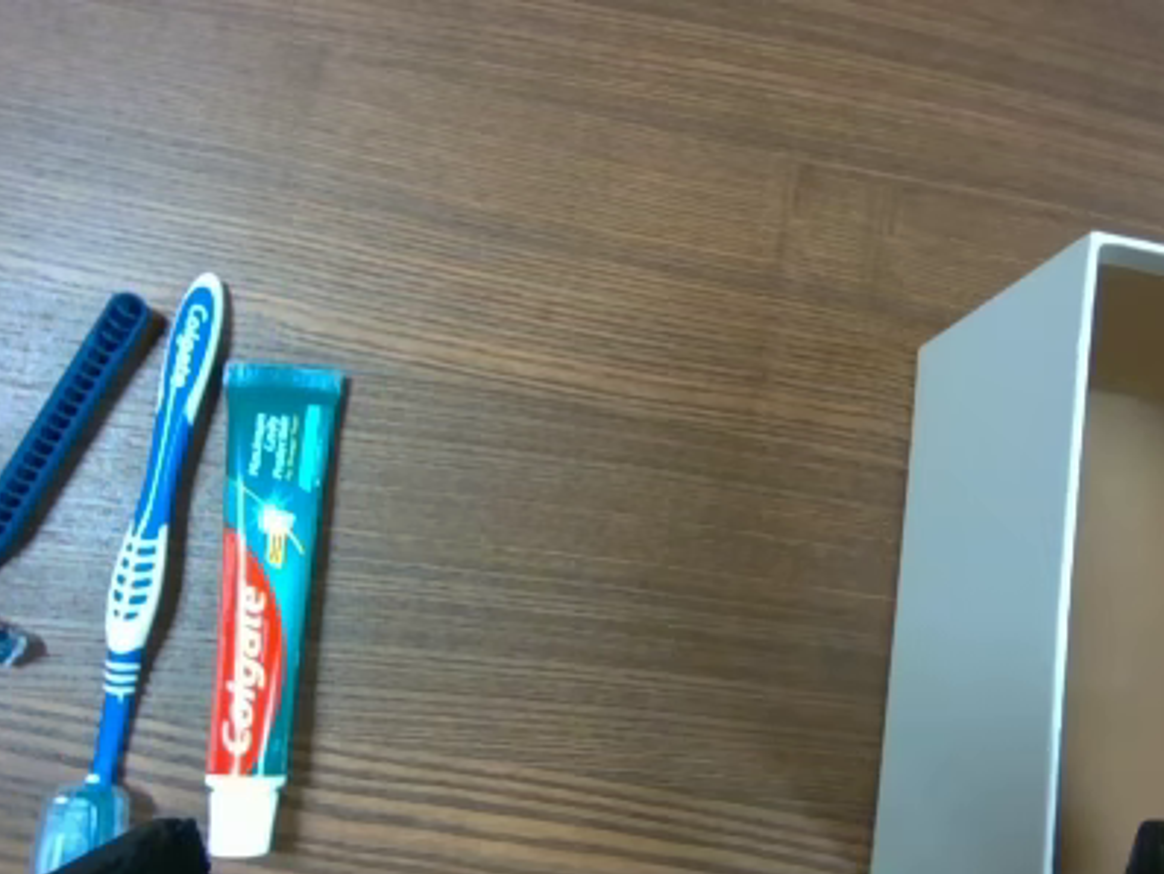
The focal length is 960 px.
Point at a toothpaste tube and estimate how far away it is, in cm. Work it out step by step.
Pixel: (280, 397)
Edge pixels: (261, 851), (283, 367)
Size in the image = √((283 - 261)² + (851 - 367)²) = 484 px
Real size ≈ 14.1 cm
Depth = focal length × real size / size in the image = 960 × 14.1 / 484 = 28.0 cm
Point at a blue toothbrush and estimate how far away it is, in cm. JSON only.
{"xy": [86, 810], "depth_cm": 26.1}
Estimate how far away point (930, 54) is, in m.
0.348
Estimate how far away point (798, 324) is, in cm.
32.7
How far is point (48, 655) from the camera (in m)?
0.275
